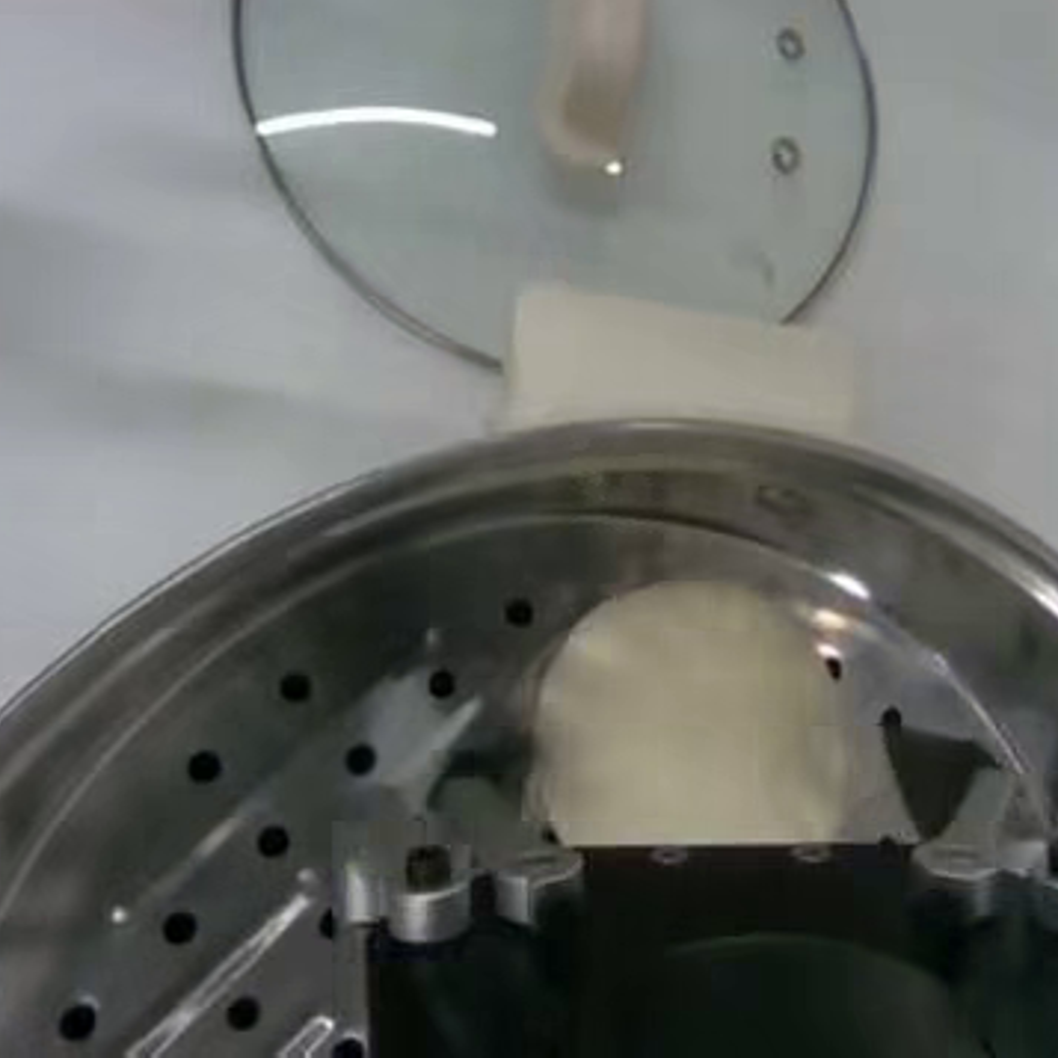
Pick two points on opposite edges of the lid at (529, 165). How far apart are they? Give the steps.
True span ≈ 26.7 cm
Edges: (271, 165), (869, 165)
Apparent span = 869 − 271 = 598 px
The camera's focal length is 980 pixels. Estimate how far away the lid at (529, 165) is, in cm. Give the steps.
Depth = focal length × true span ÷ apparent span = 980 × 26.7 ÷ 598 = 43.8 cm
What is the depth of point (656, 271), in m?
0.425
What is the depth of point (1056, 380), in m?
0.486
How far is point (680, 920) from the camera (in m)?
0.146
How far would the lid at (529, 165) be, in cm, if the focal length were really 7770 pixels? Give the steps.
Depth = focal length × true span ÷ apparent span = 7770 × 26.7 ÷ 598 = 346.9 cm
